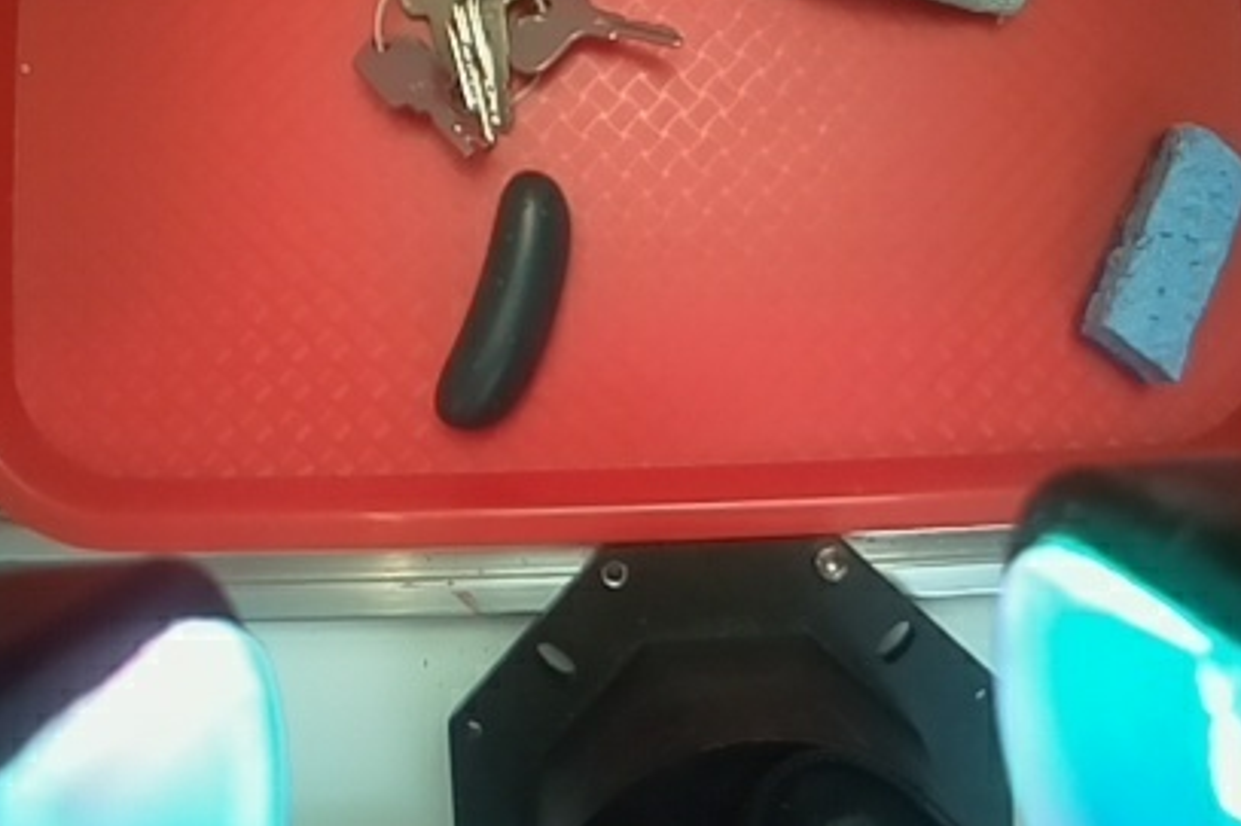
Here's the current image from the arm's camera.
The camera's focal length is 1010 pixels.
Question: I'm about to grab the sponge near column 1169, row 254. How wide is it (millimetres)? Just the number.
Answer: 30

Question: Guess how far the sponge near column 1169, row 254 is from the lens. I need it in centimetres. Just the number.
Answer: 27.6

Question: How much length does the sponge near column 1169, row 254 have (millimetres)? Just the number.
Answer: 71

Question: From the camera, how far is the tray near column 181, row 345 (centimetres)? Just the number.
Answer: 28.1

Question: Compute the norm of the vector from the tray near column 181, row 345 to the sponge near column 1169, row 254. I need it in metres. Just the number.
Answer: 0.278

